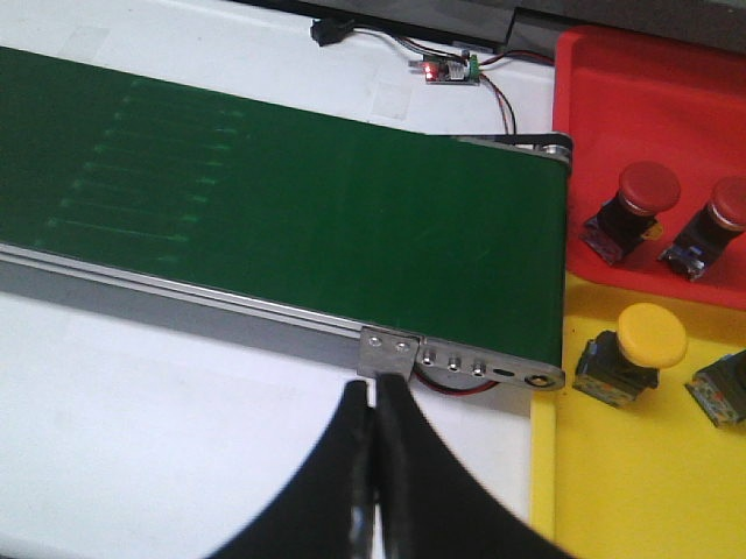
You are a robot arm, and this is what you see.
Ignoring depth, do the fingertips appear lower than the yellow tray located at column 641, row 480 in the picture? No.
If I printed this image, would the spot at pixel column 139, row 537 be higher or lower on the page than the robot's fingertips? Lower.
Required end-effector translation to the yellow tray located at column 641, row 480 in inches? Right: 6.2 inches, then down: 6.7 inches, then forward: 7.2 inches.
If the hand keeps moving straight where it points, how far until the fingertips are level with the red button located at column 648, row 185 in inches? Around 10.2 inches.
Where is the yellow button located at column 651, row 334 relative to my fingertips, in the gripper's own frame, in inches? Right: 5.8 inches, then down: 2.9 inches, then forward: 7.2 inches.
